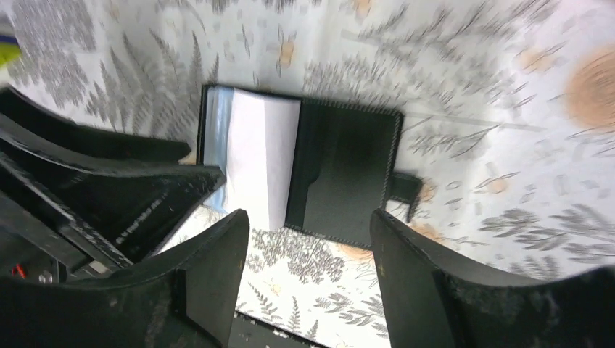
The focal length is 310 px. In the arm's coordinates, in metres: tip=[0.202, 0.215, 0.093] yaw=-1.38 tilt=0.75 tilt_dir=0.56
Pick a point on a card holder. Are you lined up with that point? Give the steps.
Card holder: pixel (344, 184)
Spot straight below the gripper: (347, 182)
Offset right in the image ≈ -0.002 m
Offset up in the image ≈ -0.002 m
Image right, in the arm's axes = (cos(yaw), sin(yaw)) = (cos(-1.38), sin(-1.38)) = (0.190, -0.982)
Image up, in the arm's axes = (-sin(yaw), cos(yaw)) = (0.982, 0.190)
Move = offset right · image right + offset up · image up = -0.002 · (0.190, -0.982) + (-0.002) · (0.982, 0.190) = (-0.002, 0.002) m
Target = tip + move = (0.202, 0.215) + (-0.002, 0.002) = (0.200, 0.217) m
Length of the move = √((-0.002)² + 0.002²) = 0.003 m
Lined up (within 0.02 m)? 0.003 < 0.02, so yes
